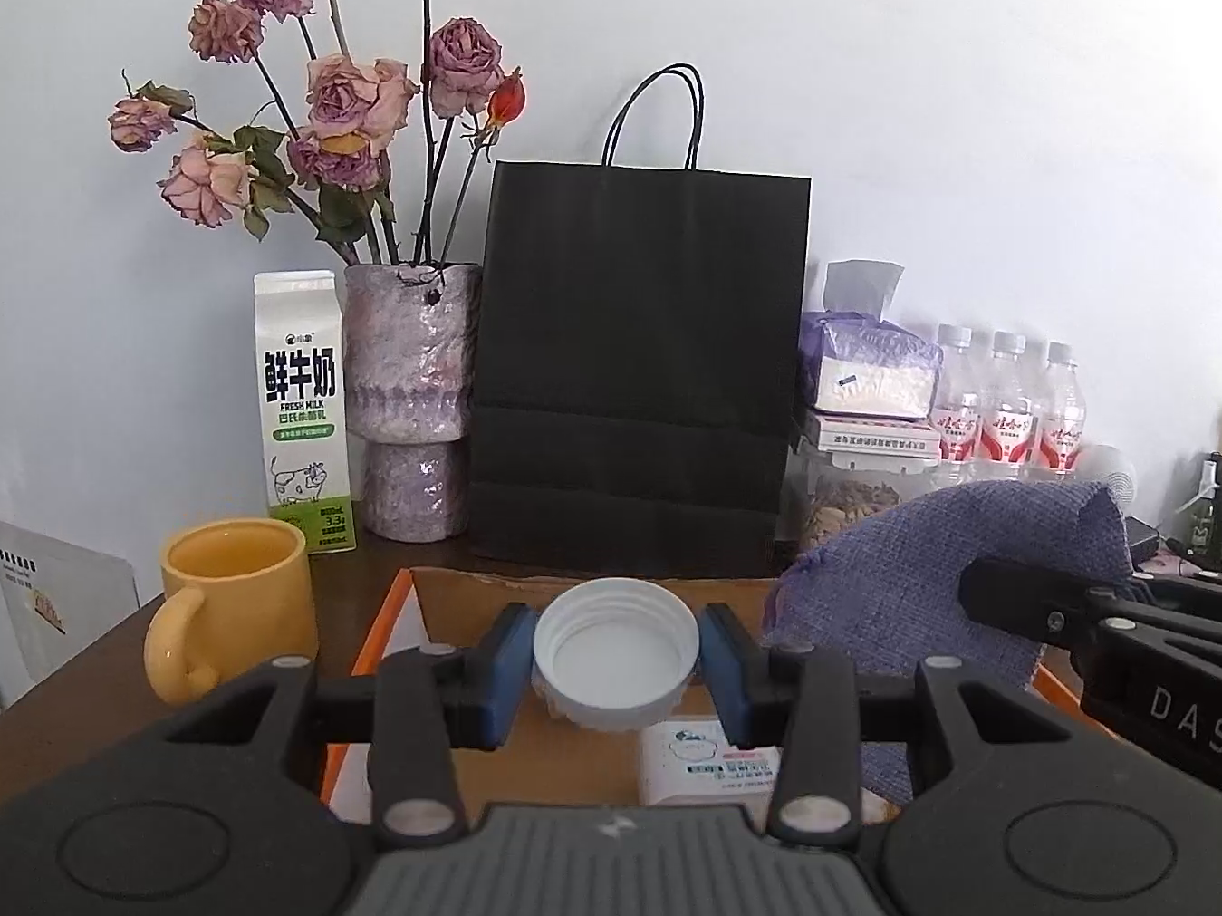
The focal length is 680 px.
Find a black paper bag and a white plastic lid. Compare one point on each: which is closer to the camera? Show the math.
Black paper bag: pixel (642, 357), depth ~ 51.6 cm
White plastic lid: pixel (615, 651), depth ~ 15.5 cm
Depths: 15.5 < 51.6
Answer: white plastic lid
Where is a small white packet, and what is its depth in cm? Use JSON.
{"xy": [697, 765], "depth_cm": 26.0}
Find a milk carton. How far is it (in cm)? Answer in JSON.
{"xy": [303, 411], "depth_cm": 49.4}
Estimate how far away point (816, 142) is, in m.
0.557
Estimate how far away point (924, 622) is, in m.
0.182
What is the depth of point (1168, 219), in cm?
52.4
